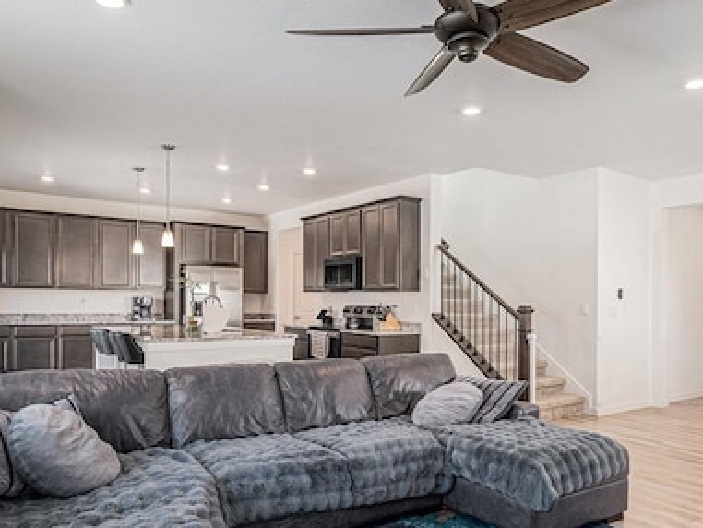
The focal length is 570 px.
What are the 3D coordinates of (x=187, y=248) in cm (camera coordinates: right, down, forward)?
(-253, -22, 895)

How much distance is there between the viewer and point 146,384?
10.7ft

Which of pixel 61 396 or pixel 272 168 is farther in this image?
pixel 272 168

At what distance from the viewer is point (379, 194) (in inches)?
294

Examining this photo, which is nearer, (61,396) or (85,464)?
(85,464)

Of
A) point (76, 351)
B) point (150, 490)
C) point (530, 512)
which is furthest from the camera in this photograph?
point (76, 351)

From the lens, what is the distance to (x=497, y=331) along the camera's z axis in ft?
23.5

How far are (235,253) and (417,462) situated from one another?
22.3 feet

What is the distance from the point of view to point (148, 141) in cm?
542

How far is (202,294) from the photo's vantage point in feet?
28.3

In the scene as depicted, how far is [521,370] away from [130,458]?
430 centimetres

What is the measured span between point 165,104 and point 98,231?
4.61 meters

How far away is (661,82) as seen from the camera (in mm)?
3789

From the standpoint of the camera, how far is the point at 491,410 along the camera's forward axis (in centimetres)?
366

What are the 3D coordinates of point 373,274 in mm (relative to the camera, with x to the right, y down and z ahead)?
(283, 143, 7128)

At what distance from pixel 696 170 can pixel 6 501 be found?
690cm

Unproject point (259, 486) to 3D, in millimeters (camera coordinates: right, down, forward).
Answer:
(-436, 1058, 2645)

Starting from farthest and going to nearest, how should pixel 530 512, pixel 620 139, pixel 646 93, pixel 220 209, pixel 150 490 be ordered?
pixel 220 209 > pixel 620 139 > pixel 646 93 > pixel 530 512 > pixel 150 490

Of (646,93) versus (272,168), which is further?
(272,168)

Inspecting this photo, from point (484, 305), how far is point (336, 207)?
252cm

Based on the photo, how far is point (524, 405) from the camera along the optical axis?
12.5ft

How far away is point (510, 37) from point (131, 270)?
7.26 meters

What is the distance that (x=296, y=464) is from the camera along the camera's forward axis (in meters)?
2.77
